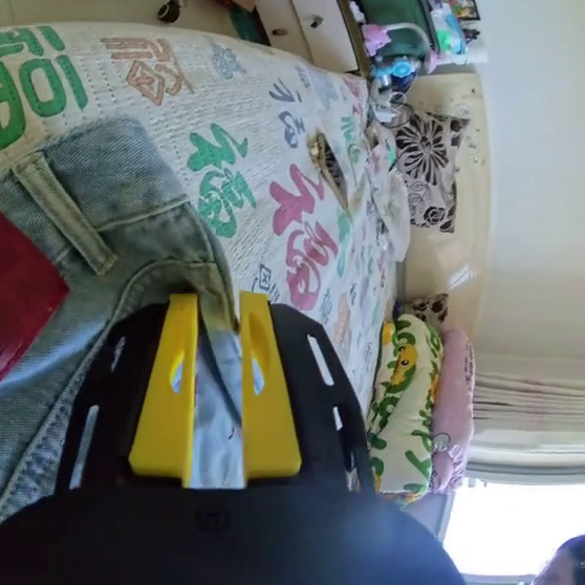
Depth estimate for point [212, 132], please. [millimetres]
257 mm
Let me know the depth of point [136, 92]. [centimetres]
17.1 cm
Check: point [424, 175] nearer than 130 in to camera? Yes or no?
yes
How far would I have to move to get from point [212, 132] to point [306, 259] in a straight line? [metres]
0.263 m
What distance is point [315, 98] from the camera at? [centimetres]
54.9 cm
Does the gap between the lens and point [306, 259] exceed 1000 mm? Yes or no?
no
